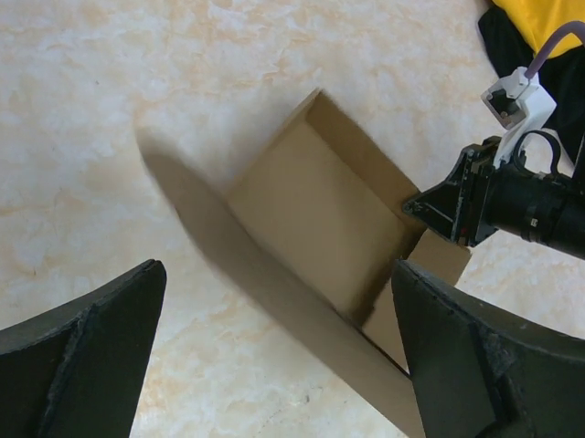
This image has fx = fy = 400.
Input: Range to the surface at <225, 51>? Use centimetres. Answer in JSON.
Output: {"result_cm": 43.4}
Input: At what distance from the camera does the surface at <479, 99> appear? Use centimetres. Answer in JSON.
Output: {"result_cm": 58.6}
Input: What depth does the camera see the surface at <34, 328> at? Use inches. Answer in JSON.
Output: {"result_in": 3.3}
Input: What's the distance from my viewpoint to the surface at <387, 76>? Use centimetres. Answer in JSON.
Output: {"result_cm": 52.2}
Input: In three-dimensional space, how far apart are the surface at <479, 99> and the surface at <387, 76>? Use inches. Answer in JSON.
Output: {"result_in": 6.4}
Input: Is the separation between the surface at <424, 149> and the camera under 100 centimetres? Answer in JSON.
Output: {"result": true}
